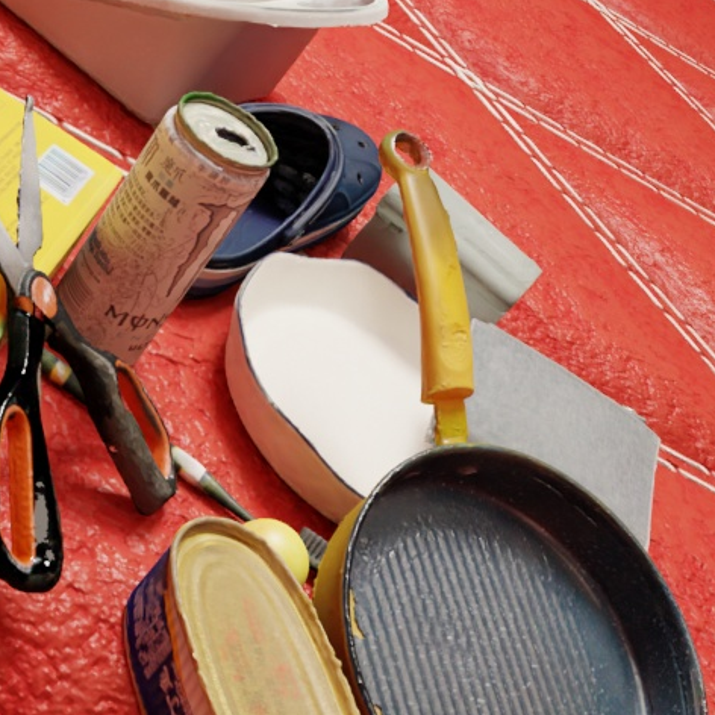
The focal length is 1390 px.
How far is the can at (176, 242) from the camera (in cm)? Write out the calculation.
Edge pixels: (244, 109), (83, 337)
Physical size ≈ 14.0 cm
Apparent size = √((244 − 83)² + (337 − 109)²) = 279 px
Distance = focal length × physical size / apparent size = 1390 × 14.0 / 279 = 69.7 cm
